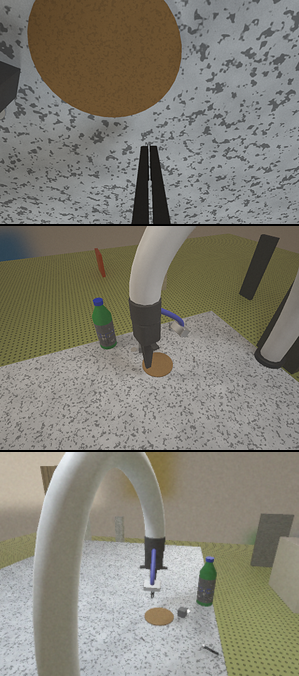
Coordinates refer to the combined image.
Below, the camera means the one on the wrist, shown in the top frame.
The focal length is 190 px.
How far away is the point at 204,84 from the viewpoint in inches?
6.16

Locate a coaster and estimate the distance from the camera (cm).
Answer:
(105,53), 13.4 cm

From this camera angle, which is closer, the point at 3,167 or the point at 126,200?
the point at 3,167

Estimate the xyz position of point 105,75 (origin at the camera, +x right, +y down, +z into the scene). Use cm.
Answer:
(-3.3, -2.7, 14.4)

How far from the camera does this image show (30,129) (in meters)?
0.176

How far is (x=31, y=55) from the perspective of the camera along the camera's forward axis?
133 mm

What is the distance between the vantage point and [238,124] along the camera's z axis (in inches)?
7.18

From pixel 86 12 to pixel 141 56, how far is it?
43 millimetres

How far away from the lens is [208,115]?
175 millimetres

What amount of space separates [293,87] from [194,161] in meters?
0.114

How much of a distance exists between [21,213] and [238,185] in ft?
0.928

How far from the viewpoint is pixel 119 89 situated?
0.496 feet

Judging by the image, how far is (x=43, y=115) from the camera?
0.168 meters

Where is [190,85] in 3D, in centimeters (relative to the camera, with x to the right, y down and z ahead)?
(3.3, -2.1, 15.6)

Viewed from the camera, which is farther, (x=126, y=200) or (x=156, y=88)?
(x=126, y=200)

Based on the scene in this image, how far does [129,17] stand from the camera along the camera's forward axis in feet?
0.400

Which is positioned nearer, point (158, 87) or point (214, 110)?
point (158, 87)

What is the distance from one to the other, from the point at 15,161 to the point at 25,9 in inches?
5.98
